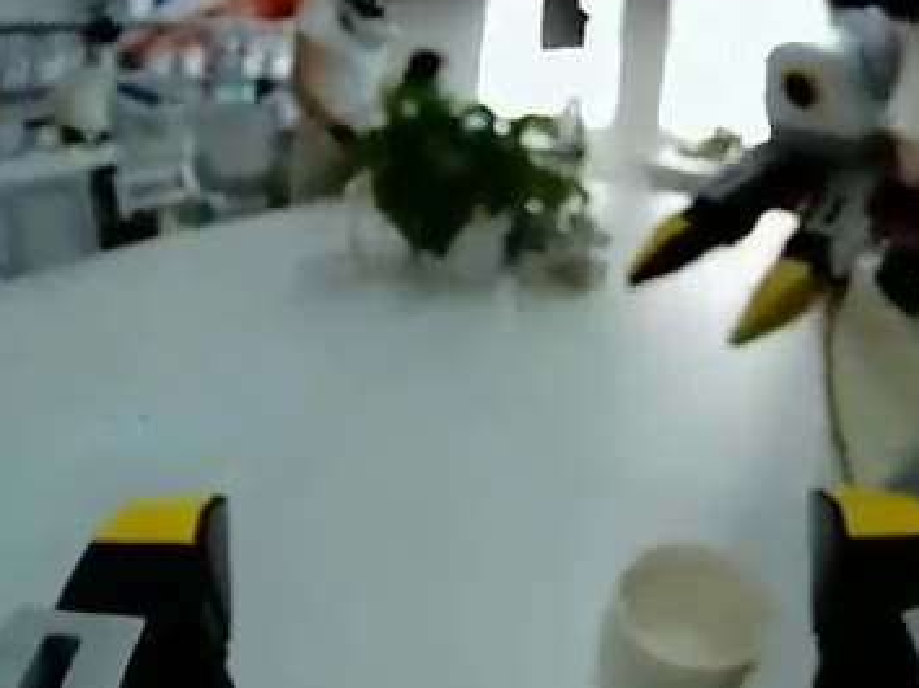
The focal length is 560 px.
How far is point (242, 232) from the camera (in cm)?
106.2
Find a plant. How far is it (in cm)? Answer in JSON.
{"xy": [445, 164], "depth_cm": 76.0}
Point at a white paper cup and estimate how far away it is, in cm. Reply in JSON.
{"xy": [684, 619], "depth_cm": 18.9}
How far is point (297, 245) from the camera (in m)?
1.01
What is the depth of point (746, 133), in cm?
471.6
